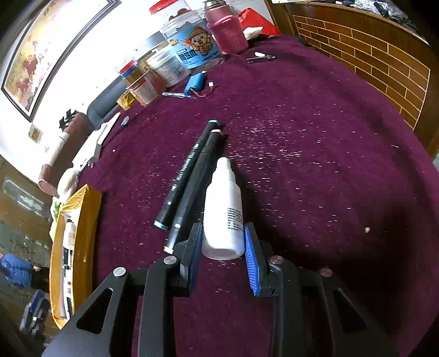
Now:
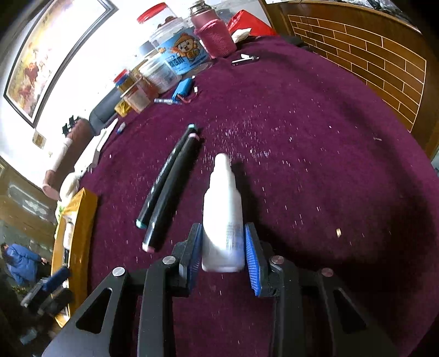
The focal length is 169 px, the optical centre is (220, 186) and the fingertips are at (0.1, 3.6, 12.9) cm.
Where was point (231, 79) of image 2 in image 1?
[246, 76]
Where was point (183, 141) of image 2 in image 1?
[205, 137]
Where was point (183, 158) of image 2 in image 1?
[208, 155]
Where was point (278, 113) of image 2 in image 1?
[304, 115]
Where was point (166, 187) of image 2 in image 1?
[191, 186]
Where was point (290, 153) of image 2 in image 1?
[320, 155]
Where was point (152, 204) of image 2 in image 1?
[174, 203]
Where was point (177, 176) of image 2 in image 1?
[203, 173]
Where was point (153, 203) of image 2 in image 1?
[175, 202]
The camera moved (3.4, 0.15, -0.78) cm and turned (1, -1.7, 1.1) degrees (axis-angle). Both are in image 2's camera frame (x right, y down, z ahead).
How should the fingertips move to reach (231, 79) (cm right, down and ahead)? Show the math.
Match in image 1: (246, 76)
Lens distortion: too large to triangulate
Depth ≈ 26.1 cm
Right of the camera ≈ 1.9 cm
Down from the camera ≈ -19.2 cm
From the fingertips = (right, down, depth) - fingertips = (1.9, -19.2, 26.1) - (0.1, 3.6, 12.9) = (1.8, -22.8, 13.2) cm
Would the fingertips close on that exact spot? no
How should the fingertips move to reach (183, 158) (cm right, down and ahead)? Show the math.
Match in image 1: (208, 155)
Lens distortion: small
With the camera's turn undone = (208, 155) rotated by (-1, 1.7, -1.1) degrees = (212, 158)
Disparity in x = 212 - 183 = 29 px
Pixels from centre = 212 - 220 = -8 px
Depth = (focal length * move right - pixels from centre * move ahead) / disparity = (169 * 3.4 - (-8) * (-0.78)) / 29 = (574.6 - 6.24) / 29 = 568.36 / 29 = 19.6 cm
Right of the camera ≈ -4.5 cm
Down from the camera ≈ -3.3 cm
From the fingertips = (right, down, depth) - fingertips = (-4.5, -3.3, 19.6) - (0.1, 3.6, 12.9) = (-4.6, -6.9, 6.7) cm
Would the fingertips close on that exact spot? no
